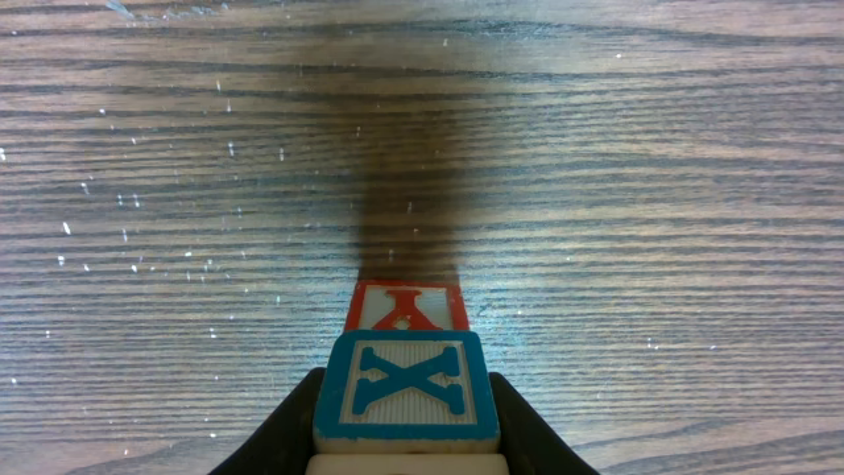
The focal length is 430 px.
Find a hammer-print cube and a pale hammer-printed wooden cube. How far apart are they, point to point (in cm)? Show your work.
Hammer-print cube: pixel (393, 304), depth ≈ 11.1 cm
Pale hammer-printed wooden cube: pixel (405, 403), depth ≈ 7.2 cm
Gap in the image plane ≈ 1.1 cm
Depth gap = 11.1 − 7.2 = 3.9 cm
Distance = √(gap in the image plane² + depth gap²) = √(1.1² + 3.9²) = 4.1 cm
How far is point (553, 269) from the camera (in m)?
0.12
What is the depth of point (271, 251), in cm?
12.0
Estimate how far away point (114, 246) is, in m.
0.12
